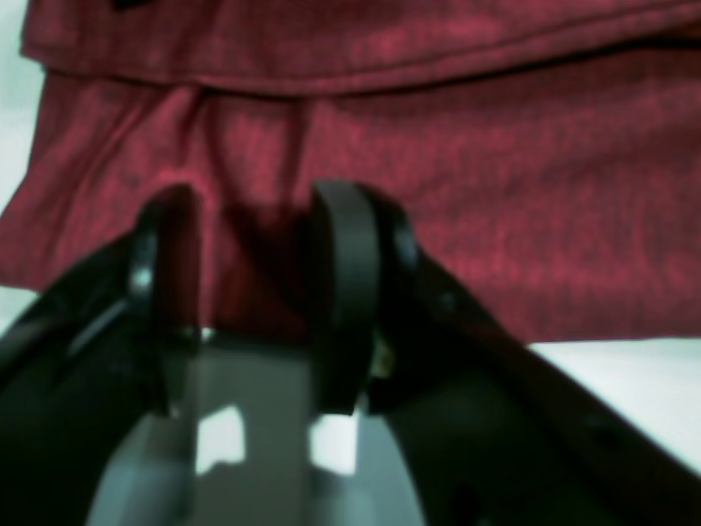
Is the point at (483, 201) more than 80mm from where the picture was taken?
yes
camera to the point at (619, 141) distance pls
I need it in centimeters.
12.7cm
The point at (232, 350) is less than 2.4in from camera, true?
no
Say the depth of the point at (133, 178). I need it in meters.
0.120m
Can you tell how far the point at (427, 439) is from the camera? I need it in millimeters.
83mm
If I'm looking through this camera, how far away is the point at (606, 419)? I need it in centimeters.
6.3cm
